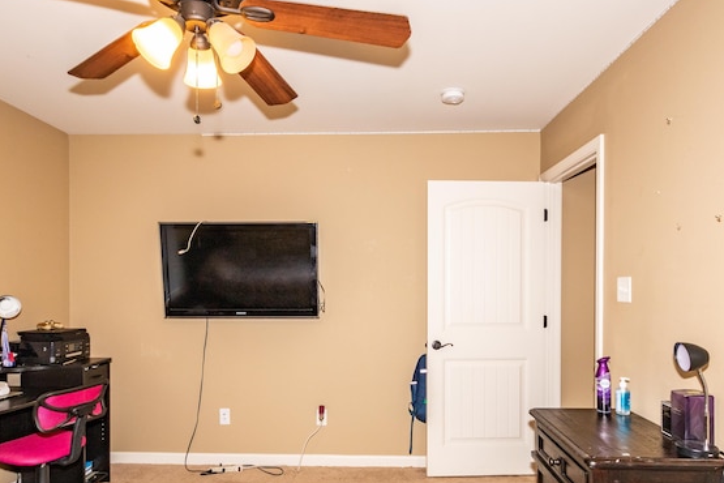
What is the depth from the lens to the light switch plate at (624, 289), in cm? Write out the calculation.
Opposite edges: (624, 276), (624, 303)
Real size across the view: about 12.9 cm
Size in pixels = 303 - 276 = 27 px
Focal length: about 510 px
Distance = focal length * real size / size in pixels = 510 * 12.9 / 27 = 243.7 cm
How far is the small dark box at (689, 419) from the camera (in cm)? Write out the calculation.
Opposite edges: (692, 389), (692, 441)
Real size across the view: about 18.3 cm
Size in pixels = 441 - 389 = 52 px
Distance = focal length * real size / size in pixels = 510 * 18.3 / 52 = 179.5 cm
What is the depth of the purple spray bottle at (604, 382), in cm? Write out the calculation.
Opposite edges: (602, 356), (605, 415)
Real size across the view: about 26.8 cm
Size in pixels = sqrt((605 - 602)^2 + (415 - 356)^2) = 59 px
Distance = focal length * real size / size in pixels = 510 * 26.8 / 59 = 231.7 cm
